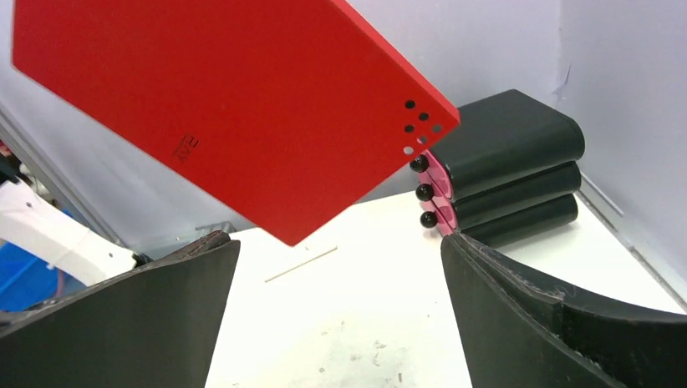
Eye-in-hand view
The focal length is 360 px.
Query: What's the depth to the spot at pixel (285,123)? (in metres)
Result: Around 0.302 m
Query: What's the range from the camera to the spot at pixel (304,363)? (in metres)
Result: Around 0.521 m
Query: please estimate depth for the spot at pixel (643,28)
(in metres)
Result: Around 0.453 m
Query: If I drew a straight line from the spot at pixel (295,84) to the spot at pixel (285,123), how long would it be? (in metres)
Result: Around 0.038 m
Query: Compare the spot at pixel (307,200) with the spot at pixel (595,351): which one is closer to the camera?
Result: The spot at pixel (595,351)
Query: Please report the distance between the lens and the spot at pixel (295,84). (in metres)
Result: Around 0.276 m
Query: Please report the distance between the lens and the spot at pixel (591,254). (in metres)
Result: Around 0.532 m
